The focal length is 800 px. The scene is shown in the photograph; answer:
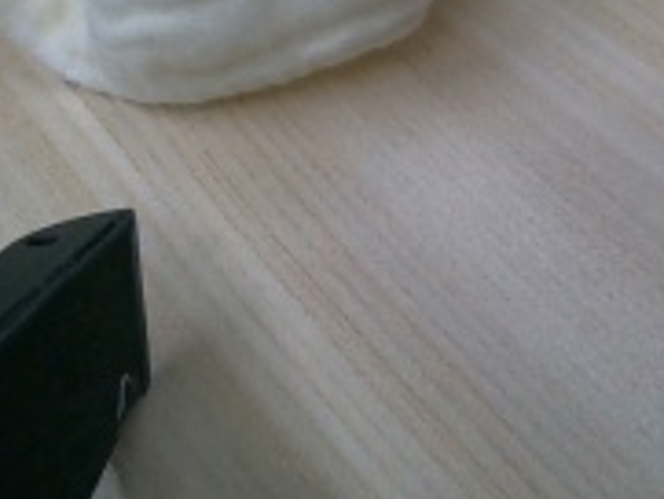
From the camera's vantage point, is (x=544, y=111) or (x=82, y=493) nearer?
(x=82, y=493)

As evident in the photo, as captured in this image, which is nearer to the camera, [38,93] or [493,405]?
[493,405]

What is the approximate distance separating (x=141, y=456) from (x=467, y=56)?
0.231 feet

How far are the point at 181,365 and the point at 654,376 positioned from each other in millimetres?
59

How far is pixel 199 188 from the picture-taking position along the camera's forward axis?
11.4 centimetres

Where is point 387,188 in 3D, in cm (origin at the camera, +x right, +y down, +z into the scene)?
(0.8, -0.8, 11.0)

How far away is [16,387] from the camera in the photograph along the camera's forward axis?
0.065 meters

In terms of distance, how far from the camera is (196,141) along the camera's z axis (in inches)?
4.60

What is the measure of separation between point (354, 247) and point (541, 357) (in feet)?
0.093

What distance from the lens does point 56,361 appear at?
7.1 cm

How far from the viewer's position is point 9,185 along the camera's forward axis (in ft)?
0.387

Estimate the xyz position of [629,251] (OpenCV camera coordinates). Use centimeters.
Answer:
(3.9, 0.0, 10.2)

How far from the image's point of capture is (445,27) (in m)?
0.120

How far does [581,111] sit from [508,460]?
0.050 m

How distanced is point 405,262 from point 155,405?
0.117 feet

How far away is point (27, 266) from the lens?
73 mm

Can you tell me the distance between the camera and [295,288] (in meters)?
0.106

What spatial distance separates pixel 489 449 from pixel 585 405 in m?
0.013

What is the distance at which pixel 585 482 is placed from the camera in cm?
9.2

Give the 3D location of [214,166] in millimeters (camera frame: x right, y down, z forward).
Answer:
(-16, -12, 115)
